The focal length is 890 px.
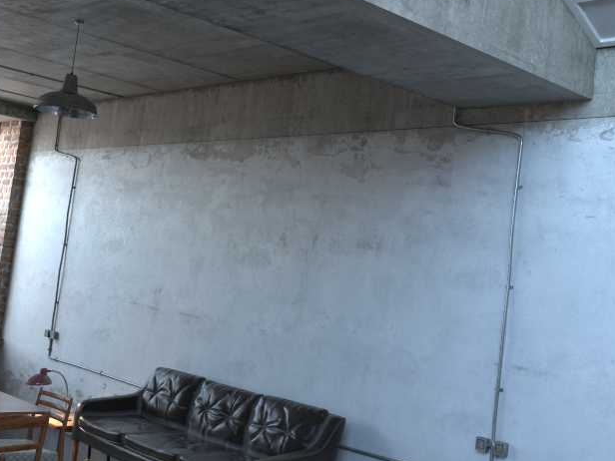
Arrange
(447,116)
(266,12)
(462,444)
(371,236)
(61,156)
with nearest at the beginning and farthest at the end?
(266,12)
(462,444)
(447,116)
(371,236)
(61,156)

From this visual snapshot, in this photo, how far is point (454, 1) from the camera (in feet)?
15.7

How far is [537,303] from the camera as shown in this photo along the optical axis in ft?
19.4

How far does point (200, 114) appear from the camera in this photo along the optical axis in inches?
358

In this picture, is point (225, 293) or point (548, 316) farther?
point (225, 293)

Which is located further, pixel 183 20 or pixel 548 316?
pixel 183 20

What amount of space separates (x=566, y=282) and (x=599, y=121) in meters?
1.08

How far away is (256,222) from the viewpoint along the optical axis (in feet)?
26.9

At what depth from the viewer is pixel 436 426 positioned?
252 inches

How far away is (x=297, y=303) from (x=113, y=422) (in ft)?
6.41

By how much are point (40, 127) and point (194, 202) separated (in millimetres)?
3830

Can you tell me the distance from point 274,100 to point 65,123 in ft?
13.5

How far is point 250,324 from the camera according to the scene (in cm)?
809

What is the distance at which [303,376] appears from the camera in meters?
7.50

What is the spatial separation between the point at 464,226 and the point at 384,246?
0.79 metres

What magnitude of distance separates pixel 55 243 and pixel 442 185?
6065 mm

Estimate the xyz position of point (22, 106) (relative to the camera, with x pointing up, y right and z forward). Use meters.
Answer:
(1.64, -3.76, 11.77)

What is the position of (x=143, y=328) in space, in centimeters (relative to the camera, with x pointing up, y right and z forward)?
(-102, -171, 937)

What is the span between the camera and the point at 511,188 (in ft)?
20.2

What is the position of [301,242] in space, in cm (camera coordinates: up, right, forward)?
(-11, -5, 772)

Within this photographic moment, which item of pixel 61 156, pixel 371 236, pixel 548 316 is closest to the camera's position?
pixel 548 316

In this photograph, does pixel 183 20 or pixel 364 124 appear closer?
pixel 183 20

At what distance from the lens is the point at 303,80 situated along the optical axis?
7971 mm
